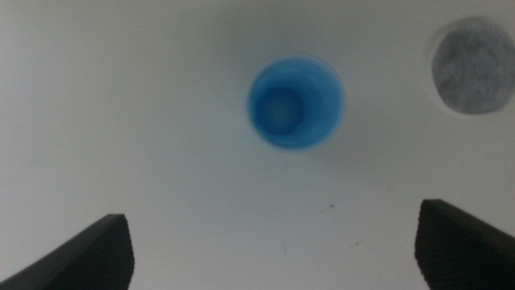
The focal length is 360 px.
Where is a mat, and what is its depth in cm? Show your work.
Pixel: (474, 66)
Edge pixels: (472, 17), (472, 114)
Size in pixels = 114 − 17 = 97 px
True size ≈ 8.9 cm
Depth = focal length × true size ÷ size in pixels = 360 × 8.9 ÷ 97 = 33.0 cm
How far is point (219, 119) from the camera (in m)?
0.32
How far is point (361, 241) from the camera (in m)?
0.34
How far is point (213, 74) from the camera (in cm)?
32.2
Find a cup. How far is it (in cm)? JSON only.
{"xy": [295, 102], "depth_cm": 32.8}
